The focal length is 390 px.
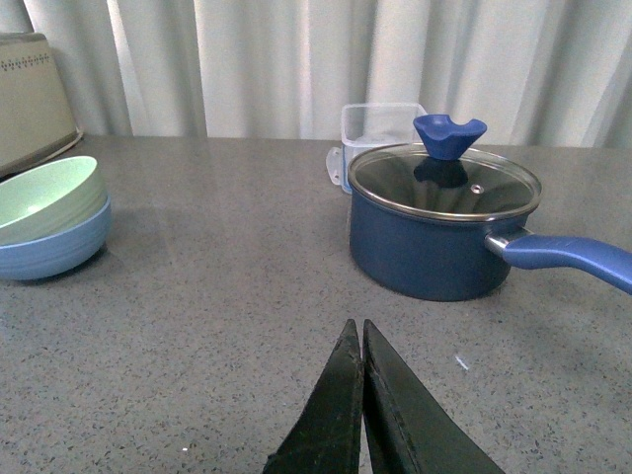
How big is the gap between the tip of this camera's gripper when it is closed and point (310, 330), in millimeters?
227

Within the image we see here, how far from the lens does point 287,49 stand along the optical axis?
2.280 feet

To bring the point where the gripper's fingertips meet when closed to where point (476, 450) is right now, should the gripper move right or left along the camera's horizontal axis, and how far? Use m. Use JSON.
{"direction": "right", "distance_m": 0.017}

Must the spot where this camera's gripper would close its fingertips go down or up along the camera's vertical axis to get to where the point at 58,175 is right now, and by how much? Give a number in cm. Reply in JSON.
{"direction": "up", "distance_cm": 9.5}

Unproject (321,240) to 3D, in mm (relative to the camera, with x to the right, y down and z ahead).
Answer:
(5, -2, 442)

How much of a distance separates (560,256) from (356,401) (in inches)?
9.50

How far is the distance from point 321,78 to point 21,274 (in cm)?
54.8

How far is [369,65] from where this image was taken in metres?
0.69

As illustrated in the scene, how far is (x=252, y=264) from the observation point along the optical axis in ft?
1.32

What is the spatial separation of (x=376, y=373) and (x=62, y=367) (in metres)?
0.30

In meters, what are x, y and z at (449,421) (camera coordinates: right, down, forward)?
(0.023, 0.031, 0.067)

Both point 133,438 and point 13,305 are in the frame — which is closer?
point 133,438

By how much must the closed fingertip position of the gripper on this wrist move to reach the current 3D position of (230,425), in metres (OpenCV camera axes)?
(-0.063, 0.094, 0.149)

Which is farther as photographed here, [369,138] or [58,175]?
[369,138]

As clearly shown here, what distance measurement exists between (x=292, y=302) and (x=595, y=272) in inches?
8.86

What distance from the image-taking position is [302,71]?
2.304 feet

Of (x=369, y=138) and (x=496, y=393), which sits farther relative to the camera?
(x=369, y=138)

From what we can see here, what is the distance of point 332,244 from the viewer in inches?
17.07

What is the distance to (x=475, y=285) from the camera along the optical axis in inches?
13.38

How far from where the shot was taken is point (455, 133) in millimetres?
321

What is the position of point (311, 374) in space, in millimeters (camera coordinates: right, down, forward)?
(-4, 96, 283)

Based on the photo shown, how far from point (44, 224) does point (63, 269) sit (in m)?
0.06

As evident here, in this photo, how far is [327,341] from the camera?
1.019 ft

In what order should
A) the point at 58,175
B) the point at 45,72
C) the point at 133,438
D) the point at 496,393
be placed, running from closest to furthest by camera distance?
the point at 133,438 < the point at 496,393 < the point at 58,175 < the point at 45,72

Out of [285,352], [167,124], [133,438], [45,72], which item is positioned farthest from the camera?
[167,124]

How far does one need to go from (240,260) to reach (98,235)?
5.50 inches

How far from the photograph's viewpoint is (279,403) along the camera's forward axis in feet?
0.86
